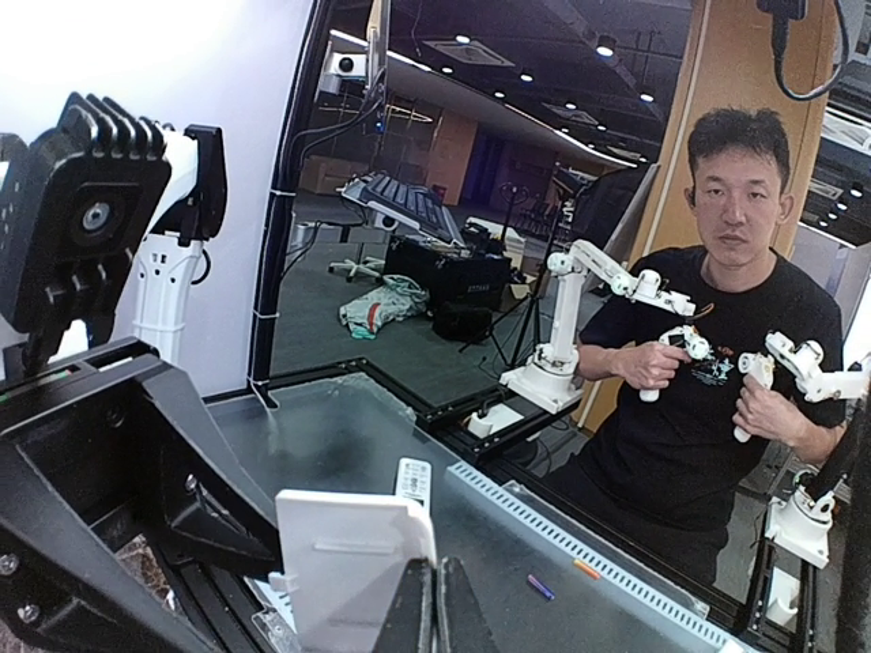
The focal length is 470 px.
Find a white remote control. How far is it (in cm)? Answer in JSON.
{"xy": [415, 472], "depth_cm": 66.8}
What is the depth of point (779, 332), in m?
0.638
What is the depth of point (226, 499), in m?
0.120
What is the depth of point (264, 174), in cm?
65.3
